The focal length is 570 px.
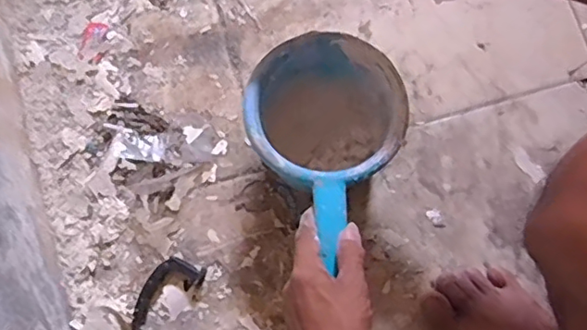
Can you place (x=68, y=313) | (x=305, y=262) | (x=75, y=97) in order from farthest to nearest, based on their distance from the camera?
(x=75, y=97)
(x=68, y=313)
(x=305, y=262)

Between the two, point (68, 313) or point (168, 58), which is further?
point (168, 58)

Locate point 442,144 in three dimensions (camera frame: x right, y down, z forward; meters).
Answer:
(0.165, -0.022, 0.625)

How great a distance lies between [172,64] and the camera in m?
0.651

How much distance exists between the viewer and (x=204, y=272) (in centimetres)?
58.9

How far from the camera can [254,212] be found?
1.993 ft

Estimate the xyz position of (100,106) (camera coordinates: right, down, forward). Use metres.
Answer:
(-0.212, -0.064, 0.634)

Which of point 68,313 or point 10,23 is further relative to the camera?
point 10,23

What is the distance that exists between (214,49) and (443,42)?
0.865 ft

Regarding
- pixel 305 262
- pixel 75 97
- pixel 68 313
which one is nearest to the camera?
pixel 305 262

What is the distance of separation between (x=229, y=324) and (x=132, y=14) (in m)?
0.368

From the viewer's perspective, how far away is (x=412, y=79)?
64.5cm

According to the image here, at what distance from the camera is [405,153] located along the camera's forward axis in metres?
0.623

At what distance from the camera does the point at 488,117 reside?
63.2 cm

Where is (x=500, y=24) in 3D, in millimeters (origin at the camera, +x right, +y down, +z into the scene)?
(240, -163, 659)

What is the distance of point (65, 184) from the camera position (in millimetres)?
612

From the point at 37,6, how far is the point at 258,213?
1.159 ft

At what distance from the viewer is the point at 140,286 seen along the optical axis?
0.589 m

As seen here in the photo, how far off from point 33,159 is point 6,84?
8.4 centimetres

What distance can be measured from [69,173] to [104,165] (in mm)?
39

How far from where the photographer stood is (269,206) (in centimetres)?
60.9

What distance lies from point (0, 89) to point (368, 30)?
0.402 m
